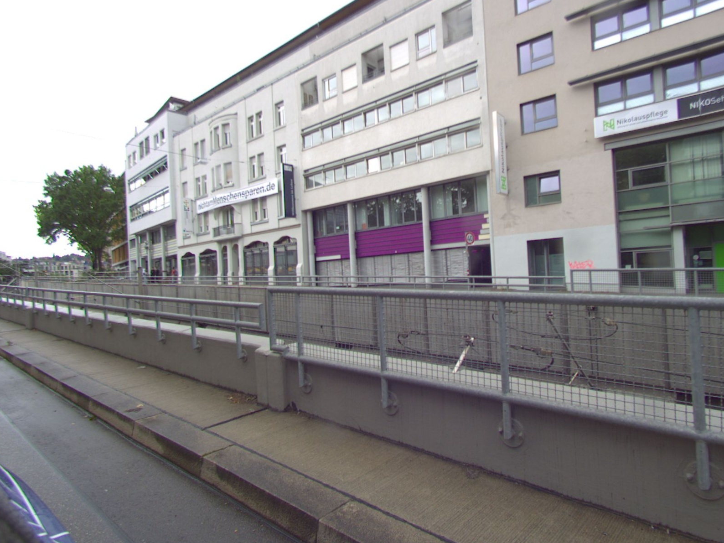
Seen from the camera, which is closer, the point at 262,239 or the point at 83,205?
the point at 262,239

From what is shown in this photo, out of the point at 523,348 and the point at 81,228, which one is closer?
the point at 523,348

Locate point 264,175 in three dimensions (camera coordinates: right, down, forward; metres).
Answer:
(-7.96, -7.67, 37.87)

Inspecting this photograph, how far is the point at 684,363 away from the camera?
8.65 meters

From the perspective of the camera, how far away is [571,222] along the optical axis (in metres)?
21.3

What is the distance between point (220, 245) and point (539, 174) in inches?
1190

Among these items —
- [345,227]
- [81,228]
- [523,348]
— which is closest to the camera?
[523,348]

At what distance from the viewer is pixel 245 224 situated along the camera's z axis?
40.1 m

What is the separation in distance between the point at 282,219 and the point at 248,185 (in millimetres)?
5597

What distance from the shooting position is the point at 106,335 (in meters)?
7.71

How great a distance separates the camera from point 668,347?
8879 mm

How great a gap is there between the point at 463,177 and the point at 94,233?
6405 centimetres

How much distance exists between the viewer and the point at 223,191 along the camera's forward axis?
40.9 m

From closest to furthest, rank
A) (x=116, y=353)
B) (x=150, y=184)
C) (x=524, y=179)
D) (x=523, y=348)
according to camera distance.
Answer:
1. (x=116, y=353)
2. (x=523, y=348)
3. (x=524, y=179)
4. (x=150, y=184)

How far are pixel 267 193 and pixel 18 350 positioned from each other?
30.0 metres

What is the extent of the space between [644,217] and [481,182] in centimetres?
876

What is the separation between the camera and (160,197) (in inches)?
2018

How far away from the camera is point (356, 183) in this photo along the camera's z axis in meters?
30.8

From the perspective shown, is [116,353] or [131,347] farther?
[116,353]

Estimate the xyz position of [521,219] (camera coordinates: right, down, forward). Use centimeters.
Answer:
(817, -257, 2289)

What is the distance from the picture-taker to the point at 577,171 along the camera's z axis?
21046 mm

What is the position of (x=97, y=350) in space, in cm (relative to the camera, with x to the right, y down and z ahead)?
(-444, 130, 788)

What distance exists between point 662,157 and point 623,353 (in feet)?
45.7
